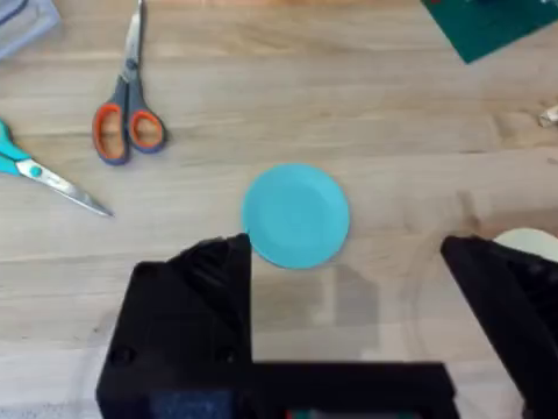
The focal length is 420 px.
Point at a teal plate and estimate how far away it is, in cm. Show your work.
Position in the image: (297, 210)
Opposite edges: (242, 216), (349, 216)
Size in the image = 349 - 242 = 107 px
Actual size ≈ 11.4 cm
Distance = focal length × actual size / size in the image = 420 × 11.4 / 107 = 44.7 cm
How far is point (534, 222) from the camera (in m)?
0.472
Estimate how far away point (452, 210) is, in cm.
47.0
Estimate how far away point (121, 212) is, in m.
0.448
